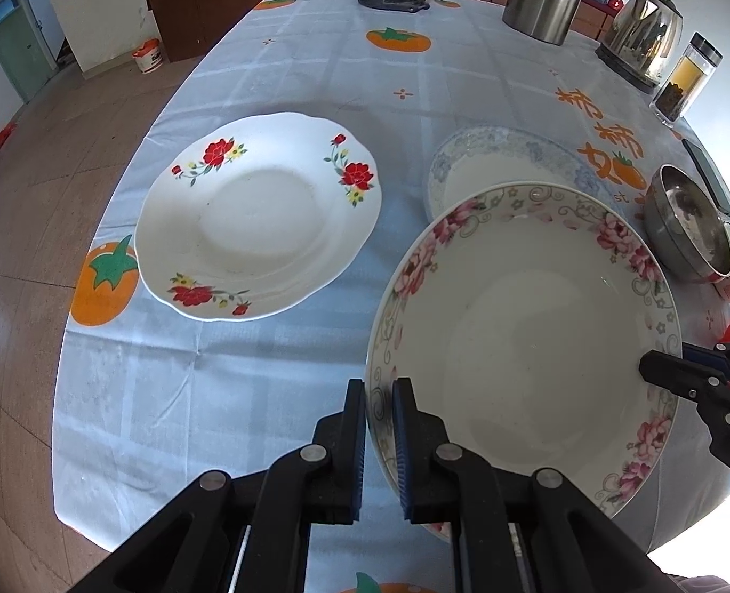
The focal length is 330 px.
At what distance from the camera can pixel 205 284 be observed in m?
0.19

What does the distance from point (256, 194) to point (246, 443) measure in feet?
0.58

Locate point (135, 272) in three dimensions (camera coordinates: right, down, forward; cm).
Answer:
(-18.4, -2.0, 21.4)

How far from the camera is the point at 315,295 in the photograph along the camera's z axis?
20.7 cm

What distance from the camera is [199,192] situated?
0.749 feet

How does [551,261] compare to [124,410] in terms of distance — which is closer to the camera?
[551,261]

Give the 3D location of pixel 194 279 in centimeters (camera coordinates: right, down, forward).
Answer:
(-11.1, -1.1, 19.3)

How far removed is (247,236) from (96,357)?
0.517 feet

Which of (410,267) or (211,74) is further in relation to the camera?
(211,74)

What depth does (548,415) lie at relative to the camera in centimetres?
13.9

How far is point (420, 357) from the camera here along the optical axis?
13.7cm

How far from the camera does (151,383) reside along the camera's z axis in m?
0.18

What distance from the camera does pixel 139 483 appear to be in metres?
0.16

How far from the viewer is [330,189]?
8.93 inches

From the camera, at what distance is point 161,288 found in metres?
0.18

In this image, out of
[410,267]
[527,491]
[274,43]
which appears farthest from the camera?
[274,43]

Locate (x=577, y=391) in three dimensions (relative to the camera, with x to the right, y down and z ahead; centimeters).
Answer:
(11.1, 5.0, 14.0)

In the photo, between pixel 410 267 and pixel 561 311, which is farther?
pixel 561 311

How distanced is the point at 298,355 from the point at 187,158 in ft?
0.60

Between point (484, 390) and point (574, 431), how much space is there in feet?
0.20

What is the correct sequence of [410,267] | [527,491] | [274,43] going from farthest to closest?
[274,43]
[410,267]
[527,491]

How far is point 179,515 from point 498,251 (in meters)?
0.16

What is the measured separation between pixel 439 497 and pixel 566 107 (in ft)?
1.46
